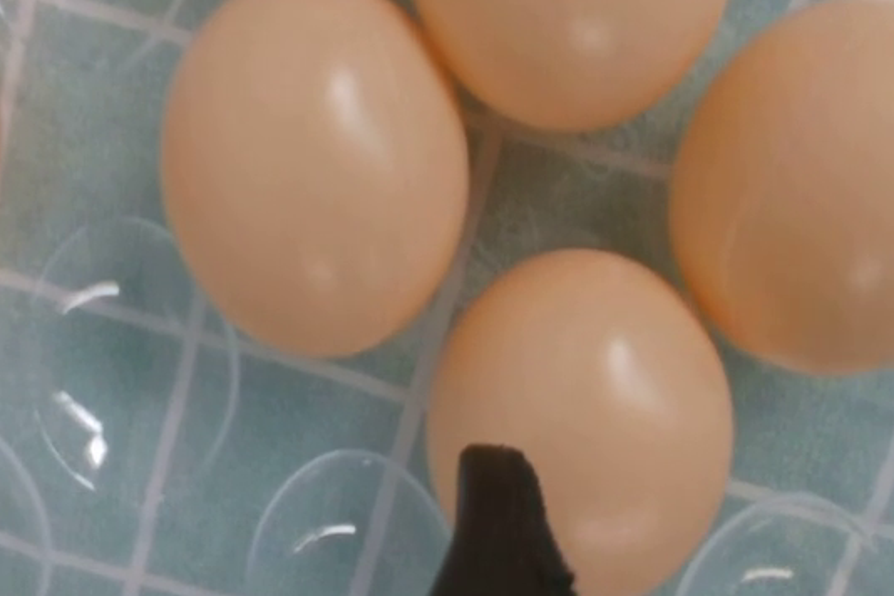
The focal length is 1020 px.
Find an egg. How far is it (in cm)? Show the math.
Location: (581, 416)
Edges: (450, 334), (720, 501)
Size in the image = √((720 - 450)² + (501 - 334)²) = 317 px
Actual size ≈ 4.2 cm
Depth = focal length · actual size / size in the image = 1020 · 4.2 / 317 = 13.5 cm
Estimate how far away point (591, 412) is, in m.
0.130
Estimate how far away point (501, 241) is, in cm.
16.5
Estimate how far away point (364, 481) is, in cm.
17.7
